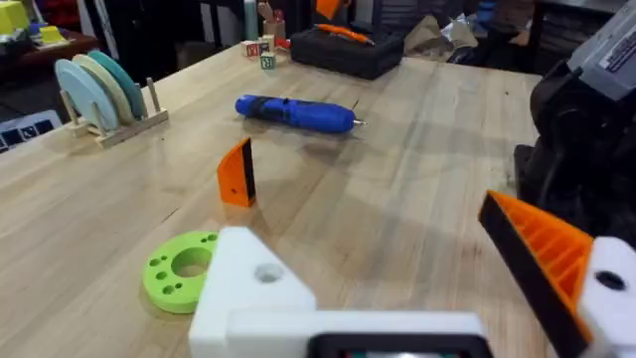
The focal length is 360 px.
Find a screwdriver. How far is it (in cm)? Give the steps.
Pixel: (316, 115)
Edge pixels: (236, 107), (365, 122)
Apparent size = √((365 − 236)² + (122 − 107)²) = 130 px
Physical size ≈ 22.1 cm
Depth = focal length × physical size / apparent size = 360 × 22.1 / 130 = 61.2 cm
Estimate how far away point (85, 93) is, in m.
0.517
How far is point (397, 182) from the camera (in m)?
0.489
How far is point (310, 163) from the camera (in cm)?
52.2
